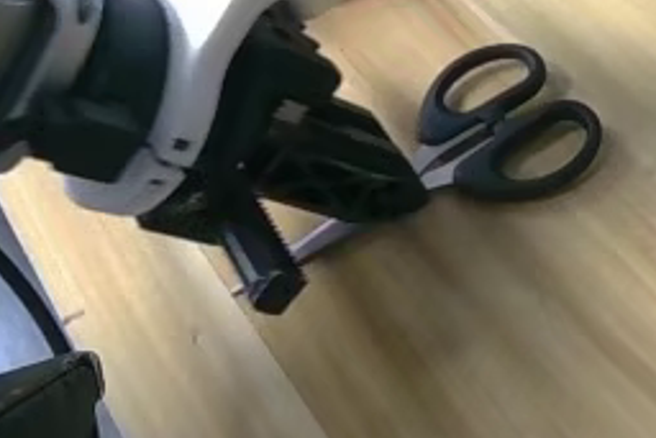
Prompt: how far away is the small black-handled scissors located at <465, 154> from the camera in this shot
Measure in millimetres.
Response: About 349 millimetres.

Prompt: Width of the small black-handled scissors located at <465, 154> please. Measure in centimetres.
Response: About 6.5 centimetres.

